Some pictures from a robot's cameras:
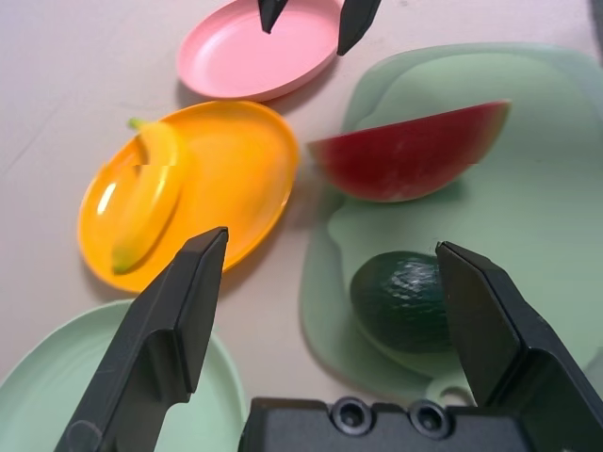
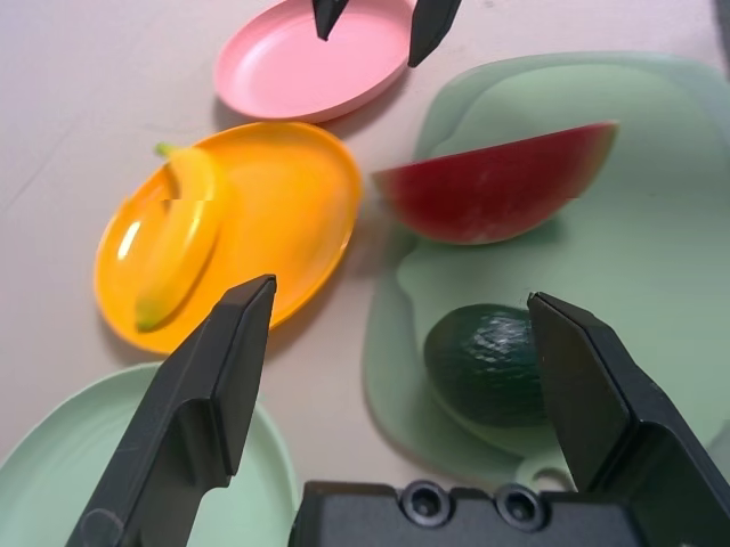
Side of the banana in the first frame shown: left.
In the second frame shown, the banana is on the left.
